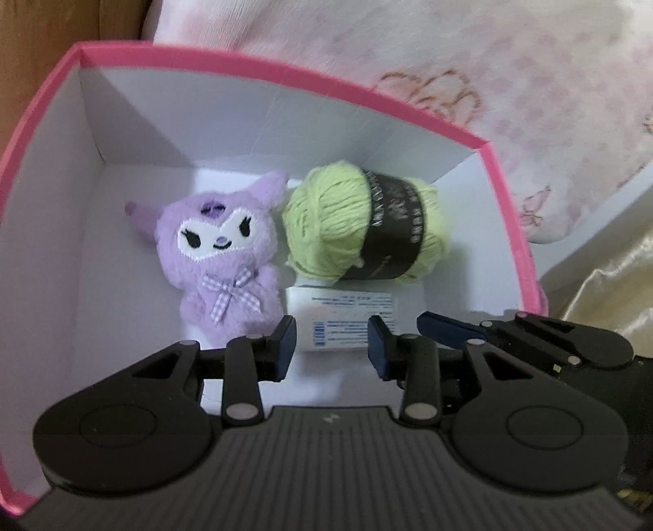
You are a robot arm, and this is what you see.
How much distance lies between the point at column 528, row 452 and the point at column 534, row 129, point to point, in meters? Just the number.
0.273
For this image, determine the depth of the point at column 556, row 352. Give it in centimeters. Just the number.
12.1
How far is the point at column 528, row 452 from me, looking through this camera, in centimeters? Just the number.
4.1
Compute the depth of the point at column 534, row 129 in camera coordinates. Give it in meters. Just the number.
0.215
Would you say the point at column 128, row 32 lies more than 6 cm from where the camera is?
yes
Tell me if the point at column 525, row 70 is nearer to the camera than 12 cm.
no
